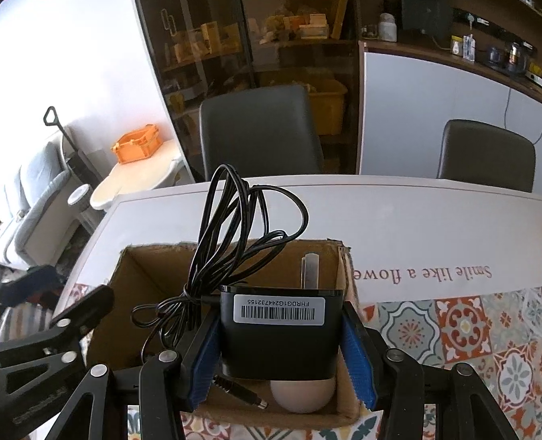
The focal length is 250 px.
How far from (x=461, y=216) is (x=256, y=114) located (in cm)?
65.1

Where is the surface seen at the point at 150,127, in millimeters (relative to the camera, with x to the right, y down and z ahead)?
(-753, -595, 1345)

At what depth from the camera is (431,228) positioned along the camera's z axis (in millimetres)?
382

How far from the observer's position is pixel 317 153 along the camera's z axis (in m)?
0.794

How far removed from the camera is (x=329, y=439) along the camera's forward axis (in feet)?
0.629

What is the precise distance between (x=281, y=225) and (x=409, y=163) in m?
0.765

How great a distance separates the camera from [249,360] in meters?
0.091

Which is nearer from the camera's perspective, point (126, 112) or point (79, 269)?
point (79, 269)

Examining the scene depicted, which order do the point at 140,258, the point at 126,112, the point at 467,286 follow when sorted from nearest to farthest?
the point at 140,258, the point at 467,286, the point at 126,112

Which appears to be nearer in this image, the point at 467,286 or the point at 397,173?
the point at 467,286

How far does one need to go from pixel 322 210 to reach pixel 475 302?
31.6 centimetres

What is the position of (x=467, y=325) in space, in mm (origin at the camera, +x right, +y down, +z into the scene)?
(284, 143, 248)

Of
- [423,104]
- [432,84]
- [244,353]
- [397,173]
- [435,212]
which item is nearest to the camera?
[244,353]

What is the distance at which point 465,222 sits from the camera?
377 mm

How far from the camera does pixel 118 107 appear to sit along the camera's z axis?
130.9 cm

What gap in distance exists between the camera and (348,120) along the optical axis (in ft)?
3.370

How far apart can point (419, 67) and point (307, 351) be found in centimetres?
94.5

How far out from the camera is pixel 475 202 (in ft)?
1.343

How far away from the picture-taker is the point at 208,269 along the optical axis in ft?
0.358

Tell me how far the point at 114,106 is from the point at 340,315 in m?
1.827

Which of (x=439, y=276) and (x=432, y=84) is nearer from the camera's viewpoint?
(x=439, y=276)

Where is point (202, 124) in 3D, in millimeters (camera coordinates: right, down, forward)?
(-231, -328, 777)

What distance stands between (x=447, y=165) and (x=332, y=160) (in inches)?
30.05
